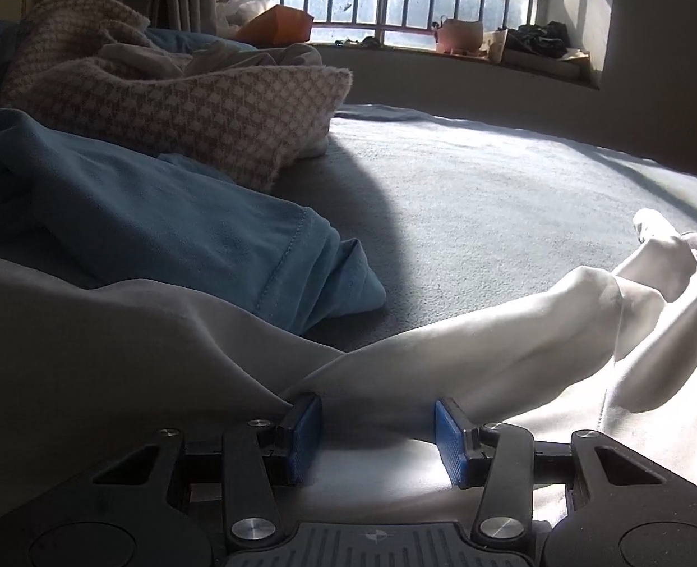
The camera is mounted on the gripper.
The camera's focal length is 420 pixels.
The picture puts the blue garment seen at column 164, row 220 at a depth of 0.151 m.
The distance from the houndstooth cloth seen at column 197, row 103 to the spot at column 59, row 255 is 0.183 m.
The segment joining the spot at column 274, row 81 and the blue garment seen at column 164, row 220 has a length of 0.206 m.
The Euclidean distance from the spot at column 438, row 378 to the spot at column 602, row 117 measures 1.495 m.
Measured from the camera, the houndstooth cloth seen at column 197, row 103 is 0.269 m away.
